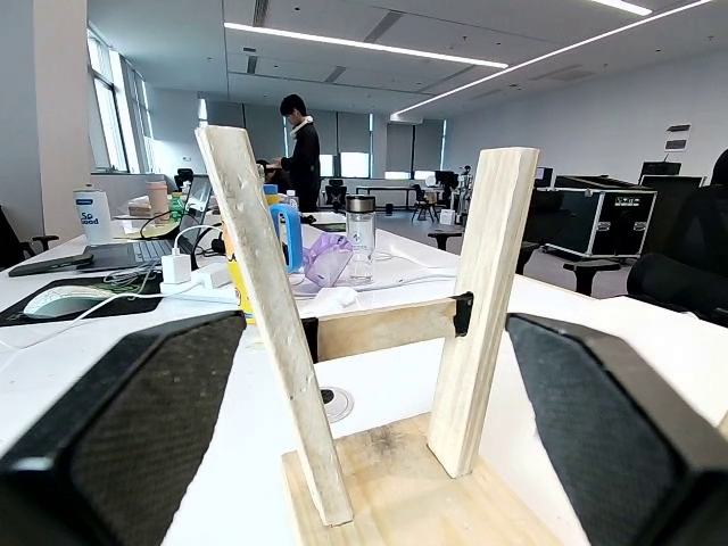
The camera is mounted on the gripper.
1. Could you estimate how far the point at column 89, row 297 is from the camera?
0.579m.
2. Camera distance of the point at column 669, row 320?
0.552m.
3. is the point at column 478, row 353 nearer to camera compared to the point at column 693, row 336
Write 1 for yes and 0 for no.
1
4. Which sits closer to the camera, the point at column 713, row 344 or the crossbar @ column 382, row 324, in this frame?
The crossbar @ column 382, row 324.
